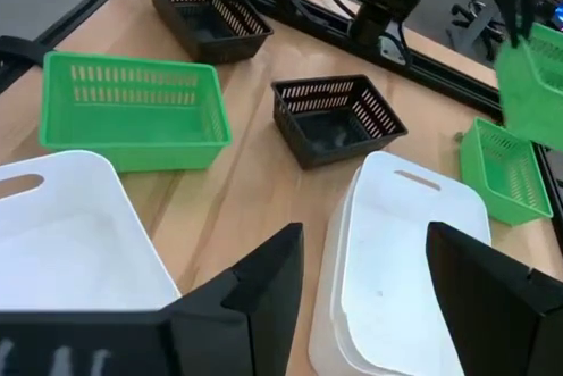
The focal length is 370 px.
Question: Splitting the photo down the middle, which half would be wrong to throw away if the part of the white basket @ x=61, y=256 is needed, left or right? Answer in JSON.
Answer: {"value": "left"}

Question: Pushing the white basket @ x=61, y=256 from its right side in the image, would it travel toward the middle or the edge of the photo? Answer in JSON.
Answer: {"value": "the edge"}

